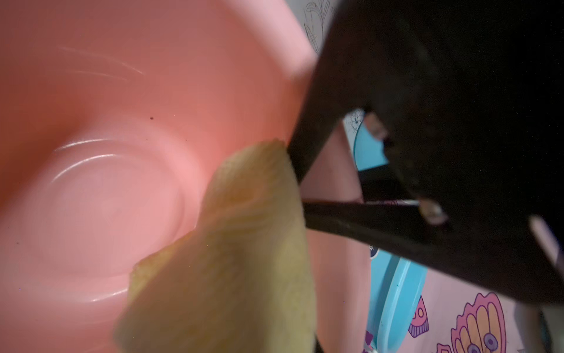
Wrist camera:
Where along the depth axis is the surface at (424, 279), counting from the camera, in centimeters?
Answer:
approximately 41.2 cm
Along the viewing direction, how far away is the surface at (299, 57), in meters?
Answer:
approximately 0.065 m
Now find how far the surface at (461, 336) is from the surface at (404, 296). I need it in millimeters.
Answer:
approximately 139 mm
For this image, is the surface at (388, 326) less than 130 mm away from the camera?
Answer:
no
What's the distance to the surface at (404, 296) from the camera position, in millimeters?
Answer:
approximately 409 mm
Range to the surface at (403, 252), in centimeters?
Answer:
approximately 6.4 cm
